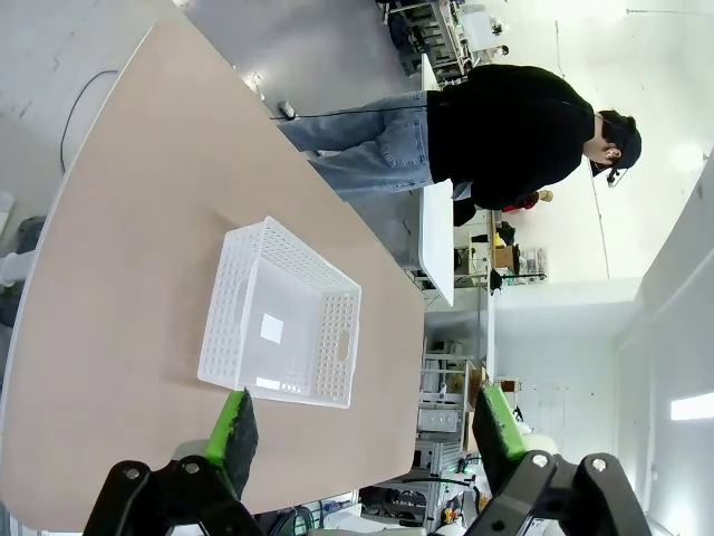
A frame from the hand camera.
Of the two, the point at (547, 212) and the point at (688, 273), which is closest to the camera? Answer: the point at (688, 273)
Of the two, the point at (560, 152) and the point at (229, 50), which is closest to the camera? Answer: the point at (560, 152)
Of the two, the point at (308, 38) and the point at (355, 273), which is closest to the camera? Answer: the point at (355, 273)
Give an estimate of the distance between the point at (355, 273) and the point at (666, 190). Answer: 4.40 m
Not the pixel distance, the real one: how far is the point at (229, 50) from the point at (688, 273)? Answer: 4.23 m
i need the depth for the point at (666, 190) Answer: 3.47 m
